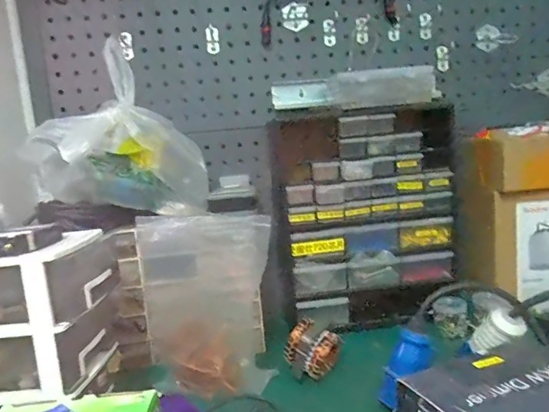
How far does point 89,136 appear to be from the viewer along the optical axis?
0.774m

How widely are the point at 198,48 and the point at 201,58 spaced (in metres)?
0.021

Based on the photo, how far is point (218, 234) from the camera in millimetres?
792

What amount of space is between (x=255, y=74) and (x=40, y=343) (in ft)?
2.286

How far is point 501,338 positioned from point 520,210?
15.53 inches

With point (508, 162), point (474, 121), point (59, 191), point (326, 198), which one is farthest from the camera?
point (474, 121)

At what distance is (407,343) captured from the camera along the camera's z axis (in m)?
0.621

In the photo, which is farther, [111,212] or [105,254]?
[111,212]

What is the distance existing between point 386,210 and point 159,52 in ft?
1.993

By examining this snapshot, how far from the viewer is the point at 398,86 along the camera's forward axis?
0.833 meters

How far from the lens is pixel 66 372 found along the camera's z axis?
1.885 ft

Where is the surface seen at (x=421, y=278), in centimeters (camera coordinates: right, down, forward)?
(31.7, 15.6, 92.4)

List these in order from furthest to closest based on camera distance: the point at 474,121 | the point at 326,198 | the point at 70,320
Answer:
1. the point at 474,121
2. the point at 326,198
3. the point at 70,320

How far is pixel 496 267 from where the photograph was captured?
40.51 inches

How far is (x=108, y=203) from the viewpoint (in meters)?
0.782

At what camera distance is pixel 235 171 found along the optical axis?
1.028 m

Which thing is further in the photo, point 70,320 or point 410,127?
point 410,127

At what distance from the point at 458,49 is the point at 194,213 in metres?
0.740

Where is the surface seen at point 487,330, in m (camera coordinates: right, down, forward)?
(0.312, 0.182, 0.627)

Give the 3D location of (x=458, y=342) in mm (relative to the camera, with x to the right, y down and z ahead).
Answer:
(351, 259, 817)

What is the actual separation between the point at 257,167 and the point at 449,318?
1.735 ft

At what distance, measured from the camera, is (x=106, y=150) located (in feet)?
2.557
